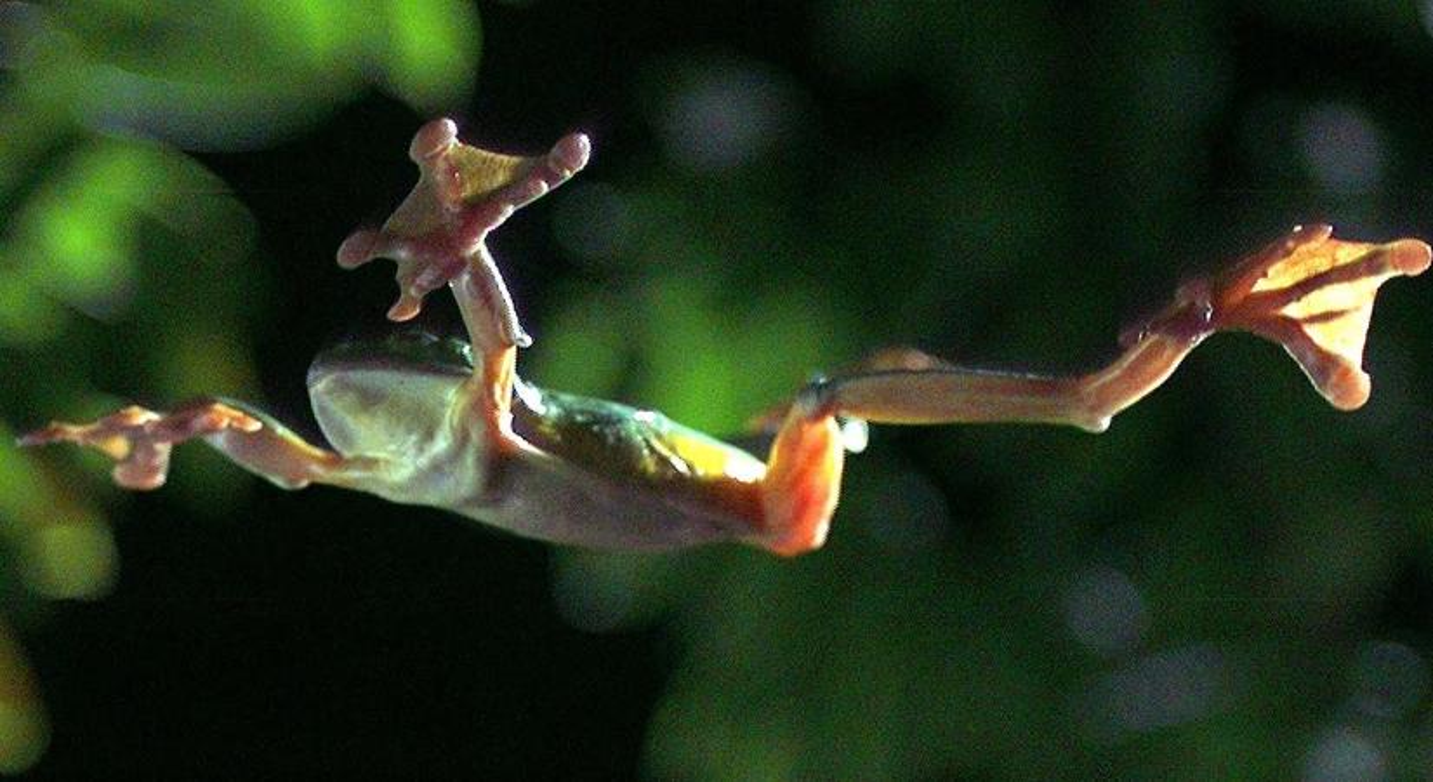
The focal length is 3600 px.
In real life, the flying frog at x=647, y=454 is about 200 mm long.
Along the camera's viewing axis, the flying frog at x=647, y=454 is 534 mm out.
